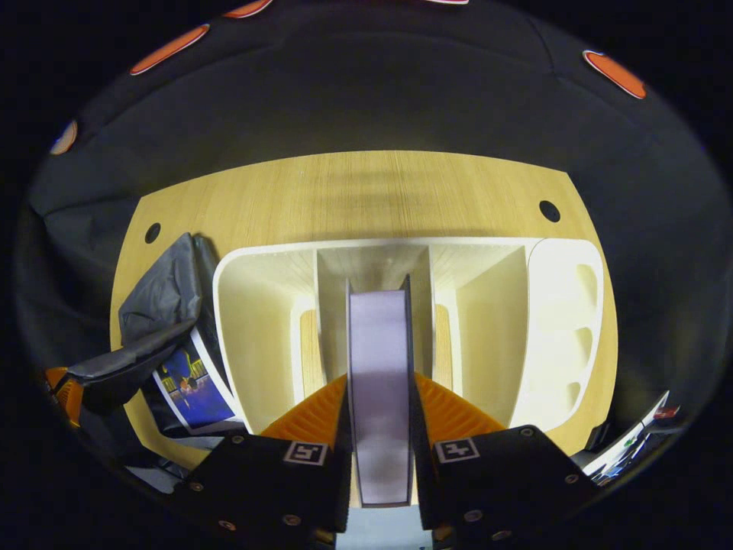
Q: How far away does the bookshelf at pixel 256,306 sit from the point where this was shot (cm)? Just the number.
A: 23.1
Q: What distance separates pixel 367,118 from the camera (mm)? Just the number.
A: 306
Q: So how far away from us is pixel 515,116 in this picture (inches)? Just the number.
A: 9.9
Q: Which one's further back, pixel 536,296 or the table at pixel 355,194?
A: table at pixel 355,194
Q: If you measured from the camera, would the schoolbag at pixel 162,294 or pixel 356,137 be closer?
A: schoolbag at pixel 162,294
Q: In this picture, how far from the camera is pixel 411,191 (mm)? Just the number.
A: 376
